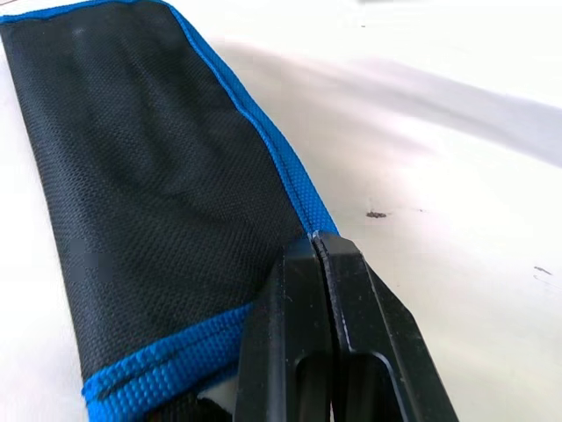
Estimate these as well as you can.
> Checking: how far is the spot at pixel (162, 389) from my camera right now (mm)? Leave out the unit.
69
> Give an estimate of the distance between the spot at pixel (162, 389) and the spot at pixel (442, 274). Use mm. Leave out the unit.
95
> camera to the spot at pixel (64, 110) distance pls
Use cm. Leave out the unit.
12.2
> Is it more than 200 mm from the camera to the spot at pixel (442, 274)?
no
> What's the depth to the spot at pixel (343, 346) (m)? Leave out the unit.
0.058
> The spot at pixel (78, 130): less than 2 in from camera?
no
